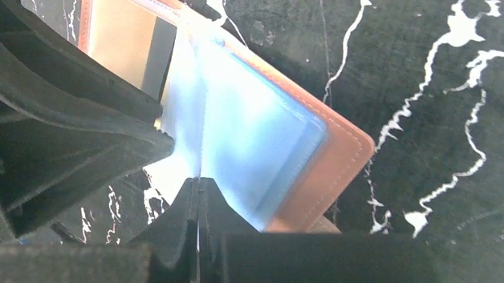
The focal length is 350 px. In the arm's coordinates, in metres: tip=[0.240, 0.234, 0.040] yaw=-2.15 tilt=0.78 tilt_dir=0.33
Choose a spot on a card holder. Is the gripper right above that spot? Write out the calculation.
Card holder: pixel (262, 138)
Where the gripper would land: (230, 163)
Offset right in the picture ≈ 0.015 m
Offset up in the picture ≈ 0.016 m
Picture right, in the arm's axes = (cos(yaw), sin(yaw)) = (cos(-2.15), sin(-2.15)) = (-0.547, -0.837)
Picture up, in the arm's axes = (-sin(yaw), cos(yaw)) = (0.837, -0.547)
Move = offset right · picture right + offset up · picture up = 0.015 · (-0.547, -0.837) + 0.016 · (0.837, -0.547) = (0.005, -0.021) m
Target = tip + move = (0.240, 0.234) + (0.005, -0.021) = (0.245, 0.213) m
Length of the move = √(0.005² + (-0.021)²) = 0.022 m
Lined up (within 0.02 m)? 0.022 ≥ 0.02, so no
